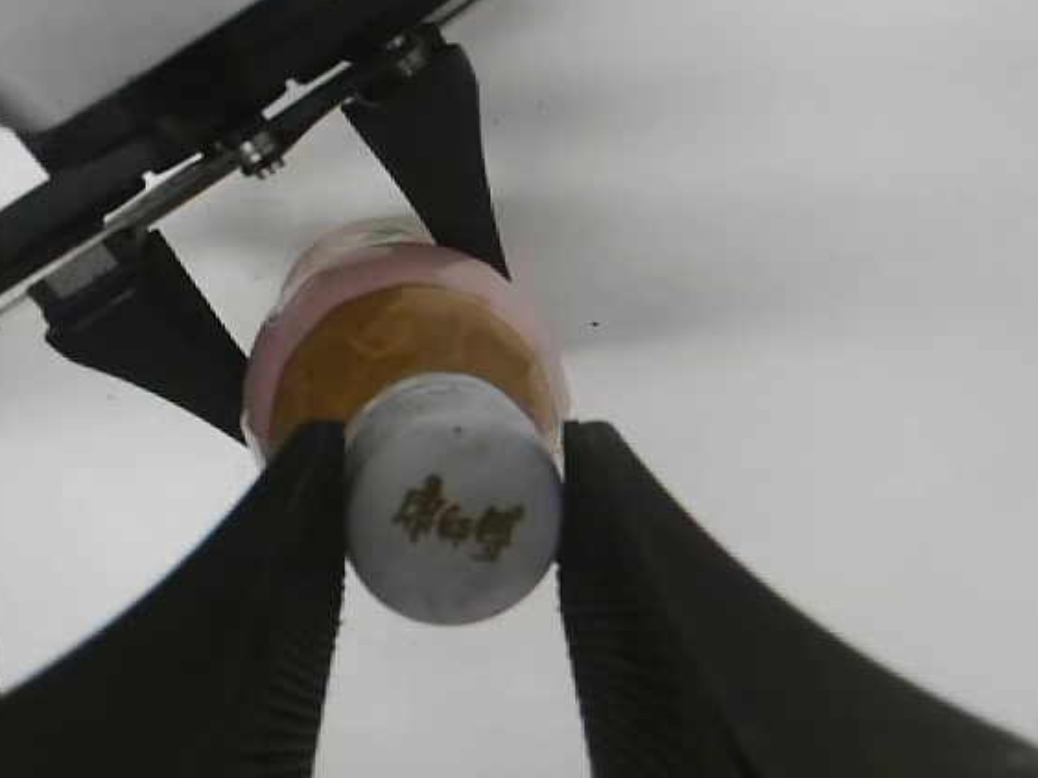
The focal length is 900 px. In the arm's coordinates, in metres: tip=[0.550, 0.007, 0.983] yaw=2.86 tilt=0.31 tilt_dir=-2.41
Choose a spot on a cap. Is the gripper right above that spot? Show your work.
Cap: pixel (452, 520)
Where the gripper would land: (456, 491)
Offset right in the image ≈ -0.002 m
Offset up in the image ≈ -0.001 m
Image right, in the arm's axes = (cos(yaw), sin(yaw)) = (cos(2.86), sin(2.86)) = (-0.961, 0.278)
Image up, in the arm's axes = (-sin(yaw), cos(yaw)) = (-0.278, -0.961)
Move = offset right × image right + offset up × image up = -0.002 × (-0.961, 0.278) + (-0.001) × (-0.278, -0.961) = (0.002, 0.000) m
New position = tip + move = (0.550, 0.007) + (0.002, 0.000) = (0.552, 0.007) m
Distance to move = √(0.002² + 0.000²) = 0.002 m
Lined up (within 0.02 m)? 0.002 < 0.02, so yes
